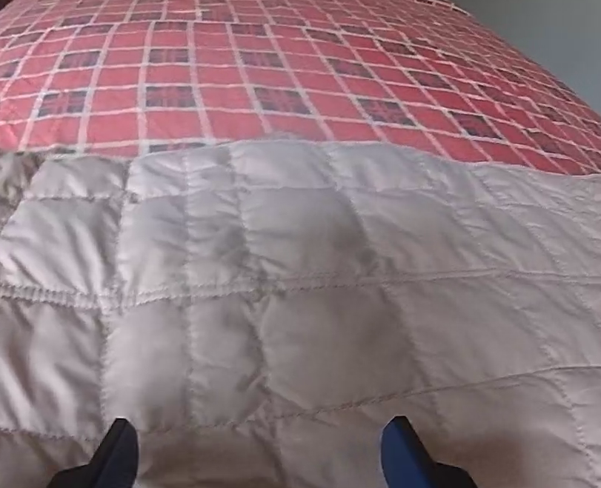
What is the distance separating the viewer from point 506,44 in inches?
31.18

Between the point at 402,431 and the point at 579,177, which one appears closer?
the point at 402,431

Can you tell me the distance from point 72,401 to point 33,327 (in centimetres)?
3.2

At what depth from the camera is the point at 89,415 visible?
11.7cm

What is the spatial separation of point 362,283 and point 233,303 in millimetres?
51

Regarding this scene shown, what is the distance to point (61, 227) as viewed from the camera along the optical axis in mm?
171

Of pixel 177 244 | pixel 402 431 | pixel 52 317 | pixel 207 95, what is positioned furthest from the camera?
pixel 207 95

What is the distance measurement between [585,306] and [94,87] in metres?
0.412

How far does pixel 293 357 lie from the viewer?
5.77 inches

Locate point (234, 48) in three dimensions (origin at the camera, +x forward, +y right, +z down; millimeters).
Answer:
(473, -69, -221)

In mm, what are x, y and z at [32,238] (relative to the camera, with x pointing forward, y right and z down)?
(162, -108, -5)

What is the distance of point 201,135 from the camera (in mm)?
326

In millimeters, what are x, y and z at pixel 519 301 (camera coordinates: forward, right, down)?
(181, 96, 22)

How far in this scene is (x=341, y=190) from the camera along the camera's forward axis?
22.3 centimetres

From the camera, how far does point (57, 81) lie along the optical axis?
37.8 cm

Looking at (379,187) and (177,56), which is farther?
(177,56)

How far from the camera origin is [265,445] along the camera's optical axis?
12.1 centimetres

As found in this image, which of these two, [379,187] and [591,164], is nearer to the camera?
[379,187]

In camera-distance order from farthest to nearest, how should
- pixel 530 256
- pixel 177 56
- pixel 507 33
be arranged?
pixel 507 33 > pixel 177 56 > pixel 530 256

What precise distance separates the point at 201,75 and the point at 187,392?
1.149 ft

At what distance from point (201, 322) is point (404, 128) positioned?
29.7cm

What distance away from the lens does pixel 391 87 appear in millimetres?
453

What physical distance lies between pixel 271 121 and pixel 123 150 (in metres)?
0.119
